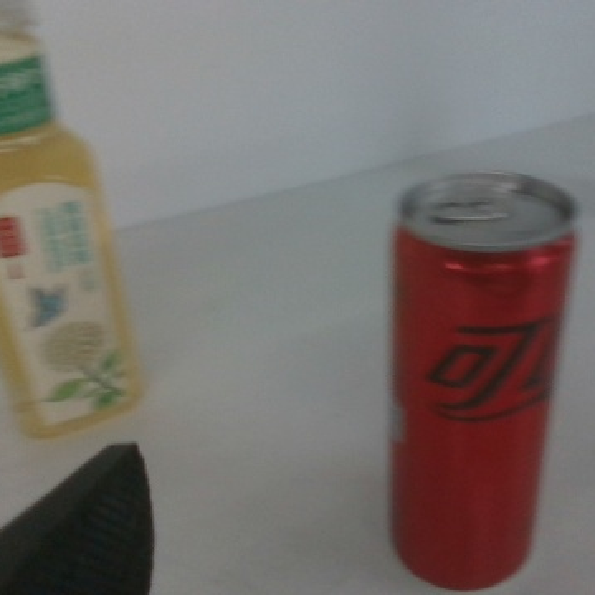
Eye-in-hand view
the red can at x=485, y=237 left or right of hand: right
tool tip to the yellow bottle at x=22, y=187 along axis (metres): 0.201
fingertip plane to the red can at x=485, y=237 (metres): 0.104
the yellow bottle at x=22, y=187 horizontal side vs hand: left
